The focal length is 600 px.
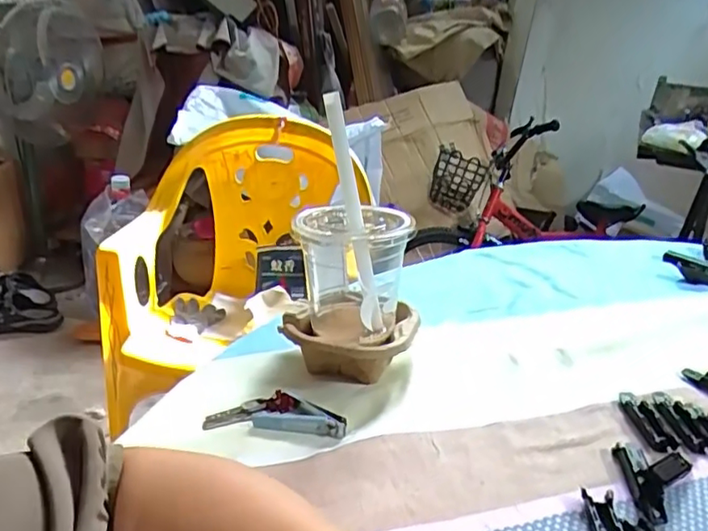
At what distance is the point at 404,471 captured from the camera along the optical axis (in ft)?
1.255

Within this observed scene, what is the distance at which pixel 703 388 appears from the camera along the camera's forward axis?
49.6cm

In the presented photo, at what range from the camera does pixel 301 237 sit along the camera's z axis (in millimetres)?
453

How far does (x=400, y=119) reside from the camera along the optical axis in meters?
2.429

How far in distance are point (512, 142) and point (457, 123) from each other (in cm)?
45.5

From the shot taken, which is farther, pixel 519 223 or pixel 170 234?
pixel 170 234

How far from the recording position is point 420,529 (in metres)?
0.345

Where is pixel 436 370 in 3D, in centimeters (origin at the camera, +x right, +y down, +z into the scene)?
(6.8, 8.6, 49.4)

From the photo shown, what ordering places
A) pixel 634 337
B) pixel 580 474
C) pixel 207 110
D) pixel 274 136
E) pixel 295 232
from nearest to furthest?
pixel 580 474 → pixel 295 232 → pixel 634 337 → pixel 274 136 → pixel 207 110

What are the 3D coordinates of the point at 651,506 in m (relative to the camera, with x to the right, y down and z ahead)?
(0.182, 0.148, 0.366)

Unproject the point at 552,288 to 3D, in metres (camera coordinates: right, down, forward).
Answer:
(0.222, 0.026, 0.670)

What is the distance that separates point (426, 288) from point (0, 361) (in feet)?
6.030

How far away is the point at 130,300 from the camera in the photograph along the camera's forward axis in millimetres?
1466

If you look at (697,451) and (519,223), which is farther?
(519,223)

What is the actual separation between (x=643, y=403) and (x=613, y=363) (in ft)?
0.234

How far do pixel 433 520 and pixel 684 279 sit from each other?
0.517 metres

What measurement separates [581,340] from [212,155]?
51.15 inches

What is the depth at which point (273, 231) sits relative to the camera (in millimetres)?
1680

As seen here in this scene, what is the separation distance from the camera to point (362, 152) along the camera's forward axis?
7.179 ft

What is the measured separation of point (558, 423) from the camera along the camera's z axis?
1.458 ft

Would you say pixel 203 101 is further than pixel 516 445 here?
Yes

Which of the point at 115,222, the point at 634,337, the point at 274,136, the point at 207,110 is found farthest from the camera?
the point at 207,110

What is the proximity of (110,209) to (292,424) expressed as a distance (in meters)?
2.146
